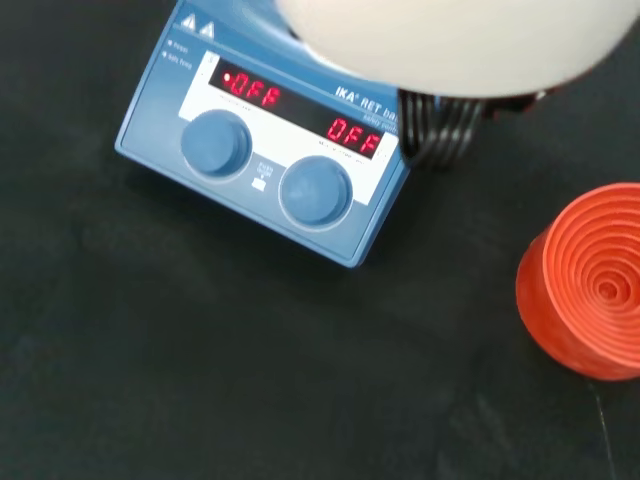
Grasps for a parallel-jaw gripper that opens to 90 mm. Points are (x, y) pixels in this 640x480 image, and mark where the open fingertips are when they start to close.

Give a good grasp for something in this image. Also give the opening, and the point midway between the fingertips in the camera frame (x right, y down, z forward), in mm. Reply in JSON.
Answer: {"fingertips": [[205, 203], [227, 84]], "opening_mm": 67, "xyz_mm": [-59, -54, 340]}

